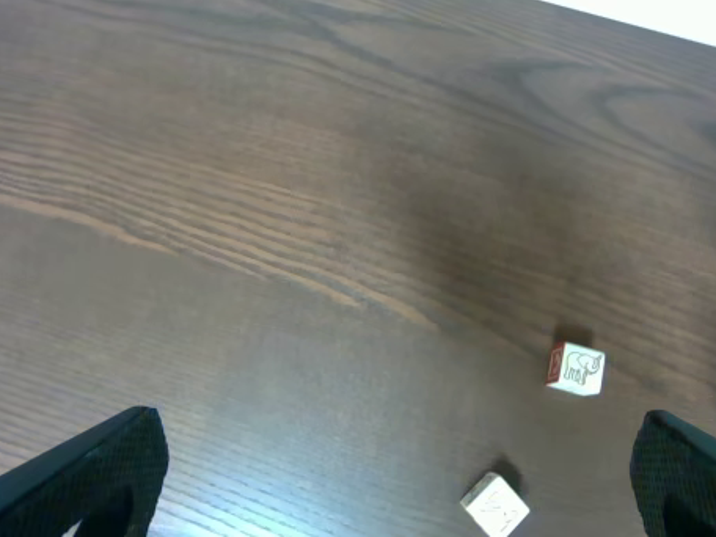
The block at (577, 363) is roughly thirty-five millimetres across.
The block at (577, 363) appears at a camera distance of three hundred sixty-four millimetres.
